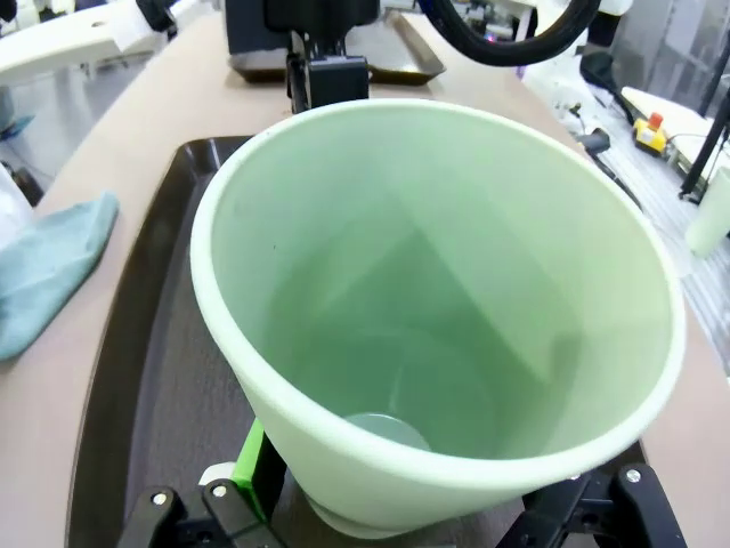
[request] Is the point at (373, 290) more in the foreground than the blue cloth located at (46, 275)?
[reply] yes
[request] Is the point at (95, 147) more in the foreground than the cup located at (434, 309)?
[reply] no
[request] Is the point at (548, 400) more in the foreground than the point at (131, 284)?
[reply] yes
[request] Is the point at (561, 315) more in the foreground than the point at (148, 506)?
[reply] no
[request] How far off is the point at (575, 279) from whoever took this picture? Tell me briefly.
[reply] That's 0.097 metres.
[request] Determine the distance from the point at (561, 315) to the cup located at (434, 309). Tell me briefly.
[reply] It's about 0.049 metres.
